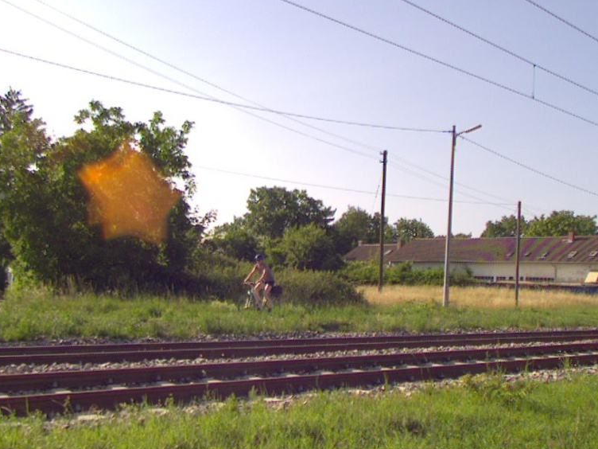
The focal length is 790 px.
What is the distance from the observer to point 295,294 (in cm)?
3470

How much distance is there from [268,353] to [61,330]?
3299 mm

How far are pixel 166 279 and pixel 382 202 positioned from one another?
19902 millimetres

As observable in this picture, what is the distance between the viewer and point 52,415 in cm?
578

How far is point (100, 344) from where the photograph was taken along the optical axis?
1142 cm

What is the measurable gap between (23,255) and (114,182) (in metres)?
5.03

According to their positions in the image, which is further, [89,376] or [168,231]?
[168,231]

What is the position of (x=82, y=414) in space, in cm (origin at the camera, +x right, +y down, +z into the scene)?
(-165, 139, 581)

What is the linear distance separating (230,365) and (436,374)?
2569 mm

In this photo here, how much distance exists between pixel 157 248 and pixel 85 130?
232 inches

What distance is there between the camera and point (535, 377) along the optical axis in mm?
9476

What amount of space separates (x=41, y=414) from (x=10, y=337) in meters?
5.91

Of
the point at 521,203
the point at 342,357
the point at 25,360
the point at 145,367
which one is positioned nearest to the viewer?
the point at 145,367

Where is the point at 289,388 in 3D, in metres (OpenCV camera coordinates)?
(-0.11, 1.58, 7.84)

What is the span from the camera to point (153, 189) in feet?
111

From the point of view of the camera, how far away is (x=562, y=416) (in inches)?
304

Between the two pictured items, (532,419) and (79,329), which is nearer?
(532,419)

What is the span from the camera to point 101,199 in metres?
32.5

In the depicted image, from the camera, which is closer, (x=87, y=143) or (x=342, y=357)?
(x=342, y=357)

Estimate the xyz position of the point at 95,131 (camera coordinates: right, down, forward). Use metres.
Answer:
(-8.97, -3.90, 34.50)

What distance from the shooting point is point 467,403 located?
728 cm

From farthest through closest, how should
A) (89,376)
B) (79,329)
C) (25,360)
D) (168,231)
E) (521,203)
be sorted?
1. (521,203)
2. (168,231)
3. (79,329)
4. (25,360)
5. (89,376)

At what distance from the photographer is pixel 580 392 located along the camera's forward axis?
879cm
